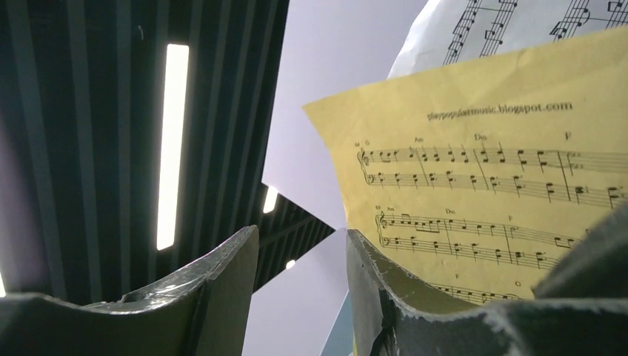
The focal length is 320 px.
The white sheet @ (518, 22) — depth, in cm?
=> The white sheet @ (518, 22) sits about 18.6 centimeters away.
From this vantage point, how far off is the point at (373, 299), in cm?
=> It's 7.5 centimeters away.
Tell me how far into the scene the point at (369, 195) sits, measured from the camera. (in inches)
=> Roughly 7.8 inches from the viewpoint.
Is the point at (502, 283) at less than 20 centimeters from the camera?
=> yes
